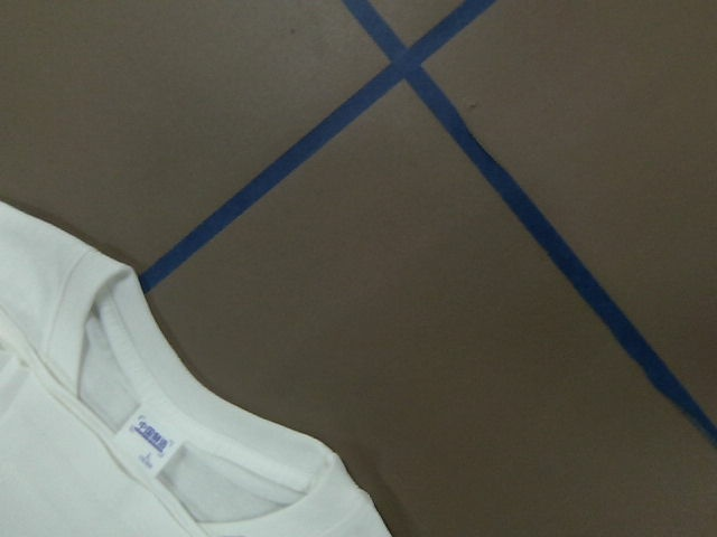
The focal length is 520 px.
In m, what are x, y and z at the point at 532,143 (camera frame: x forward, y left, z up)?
(0.244, -0.081, 0.058)

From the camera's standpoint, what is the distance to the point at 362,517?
25.0 cm

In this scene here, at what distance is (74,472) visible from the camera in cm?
27.9

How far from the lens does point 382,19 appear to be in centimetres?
25.7

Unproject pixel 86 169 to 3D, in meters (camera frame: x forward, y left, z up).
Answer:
(0.283, 0.149, 0.053)

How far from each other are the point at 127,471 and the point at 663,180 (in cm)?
30.1

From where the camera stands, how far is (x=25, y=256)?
0.285 metres

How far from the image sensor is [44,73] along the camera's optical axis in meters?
0.290

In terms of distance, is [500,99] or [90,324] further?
[90,324]

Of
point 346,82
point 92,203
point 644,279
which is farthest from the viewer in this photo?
point 92,203

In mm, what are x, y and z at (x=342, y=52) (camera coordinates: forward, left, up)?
(261, 9, 108)

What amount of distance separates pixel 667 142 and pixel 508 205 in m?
0.075

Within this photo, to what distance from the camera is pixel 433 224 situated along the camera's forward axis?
25.2cm

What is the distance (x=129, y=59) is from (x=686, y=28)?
0.277 m

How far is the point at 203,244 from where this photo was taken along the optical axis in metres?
0.270

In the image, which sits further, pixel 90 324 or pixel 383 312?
pixel 90 324

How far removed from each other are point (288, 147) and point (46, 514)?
24.0 cm

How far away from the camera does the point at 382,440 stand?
0.830ft

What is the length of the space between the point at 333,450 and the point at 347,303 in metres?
0.073

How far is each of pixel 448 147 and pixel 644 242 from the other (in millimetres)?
99

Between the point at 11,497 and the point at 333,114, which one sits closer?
the point at 333,114

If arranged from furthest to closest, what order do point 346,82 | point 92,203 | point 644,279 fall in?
point 92,203
point 346,82
point 644,279

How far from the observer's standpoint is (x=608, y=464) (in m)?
0.236
